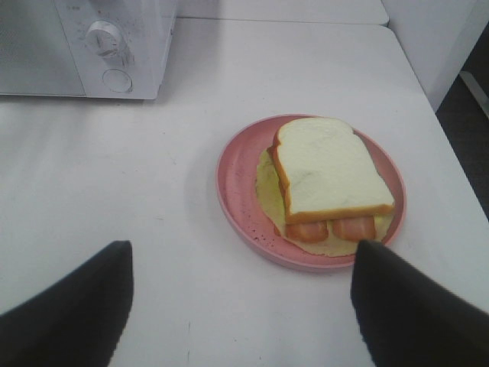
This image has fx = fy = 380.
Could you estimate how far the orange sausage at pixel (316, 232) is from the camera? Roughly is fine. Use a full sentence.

The orange sausage at pixel (316, 232) appears at a camera distance of 0.38 m.

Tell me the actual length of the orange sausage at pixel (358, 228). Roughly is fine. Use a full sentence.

At its longest, the orange sausage at pixel (358, 228) measures roughly 0.04 m.

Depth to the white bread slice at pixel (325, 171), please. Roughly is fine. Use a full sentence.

By my estimate, the white bread slice at pixel (325, 171) is 0.40 m from the camera.

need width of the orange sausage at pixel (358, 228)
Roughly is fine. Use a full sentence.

The estimated width of the orange sausage at pixel (358, 228) is 0.02 m.

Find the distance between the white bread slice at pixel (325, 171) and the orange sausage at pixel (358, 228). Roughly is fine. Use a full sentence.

Going straight from the white bread slice at pixel (325, 171) to the orange sausage at pixel (358, 228) covers 0.07 m.

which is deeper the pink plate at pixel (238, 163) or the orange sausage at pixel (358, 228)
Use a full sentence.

Comparing the orange sausage at pixel (358, 228) and the pink plate at pixel (238, 163), the more distant object is the pink plate.

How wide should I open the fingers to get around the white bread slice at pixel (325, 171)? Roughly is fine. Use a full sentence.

The estimated width of the white bread slice at pixel (325, 171) is 0.10 m.

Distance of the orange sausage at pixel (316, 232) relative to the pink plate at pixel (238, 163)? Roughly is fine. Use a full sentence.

The orange sausage at pixel (316, 232) lies at a distance from the pink plate at pixel (238, 163) of about 0.13 m.

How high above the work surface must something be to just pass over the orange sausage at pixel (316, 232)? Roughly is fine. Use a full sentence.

Measured up from the work surface, the highest point of the orange sausage at pixel (316, 232) is at 0.03 m.

